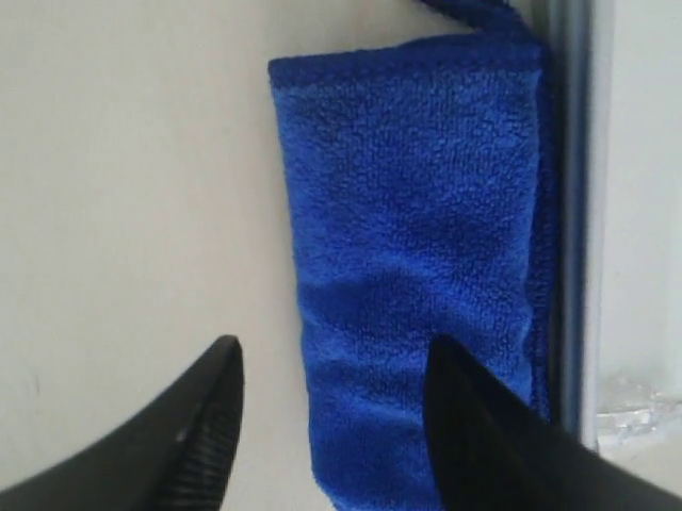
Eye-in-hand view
In the wrist view, how should the gripper be shifted to sit in line with the blue cloth at <418, 143>, in cm?
Answer:
1.9 cm right and 4.9 cm up to line up with the blue cloth at <418, 143>.
If we only count the gripper's forward direction, how far is the blue cloth at <418, 143> from the fingertips, in cm?
Answer:
Still 2.2 cm.
